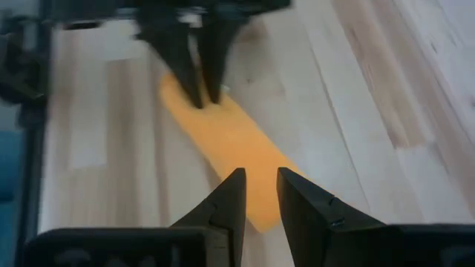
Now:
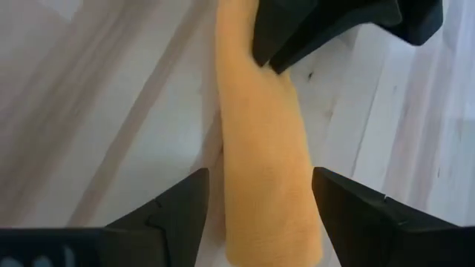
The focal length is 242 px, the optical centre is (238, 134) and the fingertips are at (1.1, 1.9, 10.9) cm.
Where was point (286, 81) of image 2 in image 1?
[226, 103]
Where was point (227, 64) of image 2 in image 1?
[185, 122]
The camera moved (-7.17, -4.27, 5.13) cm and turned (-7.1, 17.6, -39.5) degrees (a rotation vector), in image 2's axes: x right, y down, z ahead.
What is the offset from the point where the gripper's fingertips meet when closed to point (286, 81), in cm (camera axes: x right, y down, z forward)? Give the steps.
Match in image 1: (226, 103)
Lens distortion: small
Corrected for the turn = (226, 103) rotated by (7.1, -17.6, 39.5) degrees = (188, 45)
Shift in x = 188 − 286 = -98 px
Pixels from centre = 188 − 238 = -50 px
Depth = (focal length × move right − pixels from centre × move ahead) ÷ shift = (242 × (-7.17) − (-50) × 5.13) ÷ (-98) = (-1735.14 − (-256.5)) ÷ (-98) = -1478.64 ÷ (-98) = 15.1 cm
Right of the camera = (x − centre x) × depth ÷ focal length = (286 − 238) × 15.1 ÷ 242 = 3.0 cm
Down from the camera = (y − centre y) × depth ÷ focal length = (81 − 134) × 15.1 ÷ 242 = -3.3 cm
Offset = (right, down, depth) − fingertips = (3.0, -3.3, 15.1) − (1.1, 1.9, 10.9) = (1.9, -5.2, 4.2) cm
Between the fingers? no
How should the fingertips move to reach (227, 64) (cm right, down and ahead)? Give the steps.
Match in image 1: (185, 122)
Lens distortion: small
Corrected for the turn = (185, 122) rotated by (7.1, -17.6, 39.5) degrees = (137, 28)
Shift in x = 137 − 227 = -90 px
Pixels from centre = 137 − 238 = -101 px
Depth = (focal length × move right − pixels from centre × move ahead) ÷ shift = (242 × (-7.17) − (-101) × 5.13) ÷ (-90) = (-1735.14 − (-518.13)) ÷ (-90) = -1217.01 ÷ (-90) = 13.5 cm
Right of the camera = (x − centre x) × depth ÷ focal length = (227 − 238) × 13.5 ÷ 242 = -0.6 cm
Down from the camera = (y − centre y) × depth ÷ focal length = (64 − 134) × 13.5 ÷ 242 = -3.9 cm
Offset = (right, down, depth) − fingertips = (-0.6, -3.9, 13.5) − (1.1, 1.9, 10.9) = (-1.7, -5.8, 2.6) cm
Between the fingers? no
